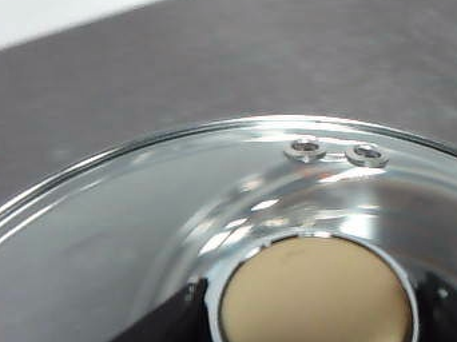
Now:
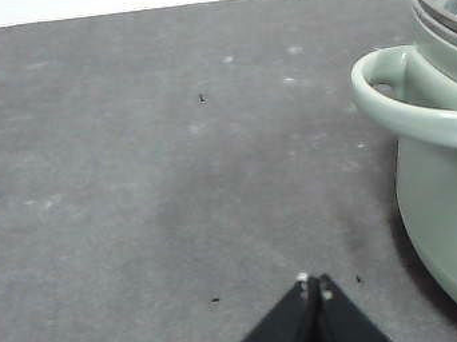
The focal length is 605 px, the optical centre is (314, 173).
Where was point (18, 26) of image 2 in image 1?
out of view
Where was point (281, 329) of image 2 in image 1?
on the gripper
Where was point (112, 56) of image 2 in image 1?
out of view
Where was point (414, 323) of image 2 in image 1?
out of view
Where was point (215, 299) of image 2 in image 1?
out of view
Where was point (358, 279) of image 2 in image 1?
out of view
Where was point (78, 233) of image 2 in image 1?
out of view
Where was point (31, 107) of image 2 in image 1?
out of view
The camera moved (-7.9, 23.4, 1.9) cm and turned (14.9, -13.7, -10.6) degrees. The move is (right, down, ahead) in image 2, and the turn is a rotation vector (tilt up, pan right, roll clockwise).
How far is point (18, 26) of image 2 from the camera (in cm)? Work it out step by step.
Same point in image 1: out of view, so can't triangulate
Estimated depth ≈ 69.5 cm
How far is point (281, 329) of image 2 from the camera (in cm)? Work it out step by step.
Same point in image 1: it moves with the camera, so can't triangulate
Estimated depth ≈ 10.3 cm
